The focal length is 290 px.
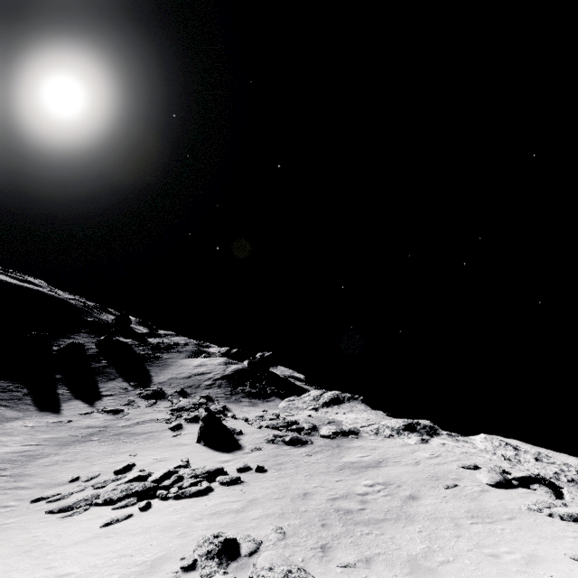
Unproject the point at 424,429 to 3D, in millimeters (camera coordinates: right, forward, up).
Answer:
(10300, 22047, -10713)

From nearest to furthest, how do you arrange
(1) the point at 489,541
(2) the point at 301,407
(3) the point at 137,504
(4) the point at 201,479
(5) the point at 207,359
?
1. (1) the point at 489,541
2. (3) the point at 137,504
3. (4) the point at 201,479
4. (2) the point at 301,407
5. (5) the point at 207,359

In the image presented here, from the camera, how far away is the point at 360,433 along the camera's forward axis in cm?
2261

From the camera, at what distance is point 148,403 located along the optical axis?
2970 cm

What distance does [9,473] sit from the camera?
15289mm

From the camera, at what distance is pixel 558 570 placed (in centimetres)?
709

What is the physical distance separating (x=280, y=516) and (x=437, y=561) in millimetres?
4708

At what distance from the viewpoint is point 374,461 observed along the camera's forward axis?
1620 centimetres

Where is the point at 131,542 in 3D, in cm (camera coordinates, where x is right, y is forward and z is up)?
(-469, 860, -754)

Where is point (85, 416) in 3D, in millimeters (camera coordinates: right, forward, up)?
(-18146, 25750, -11386)

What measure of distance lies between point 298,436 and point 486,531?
12901mm

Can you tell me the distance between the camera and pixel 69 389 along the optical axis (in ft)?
103

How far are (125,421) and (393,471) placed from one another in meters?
22.4

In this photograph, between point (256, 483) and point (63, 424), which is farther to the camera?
point (63, 424)

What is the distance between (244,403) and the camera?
1268 inches

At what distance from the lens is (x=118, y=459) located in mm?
17969

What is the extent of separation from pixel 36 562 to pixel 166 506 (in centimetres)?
408

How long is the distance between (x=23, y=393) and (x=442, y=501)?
1390 inches

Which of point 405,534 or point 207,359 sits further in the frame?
point 207,359

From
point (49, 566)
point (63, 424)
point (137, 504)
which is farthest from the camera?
point (63, 424)

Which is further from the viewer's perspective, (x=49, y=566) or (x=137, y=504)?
(x=137, y=504)

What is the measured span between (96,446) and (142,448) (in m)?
3.30

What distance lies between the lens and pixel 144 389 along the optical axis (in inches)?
1303
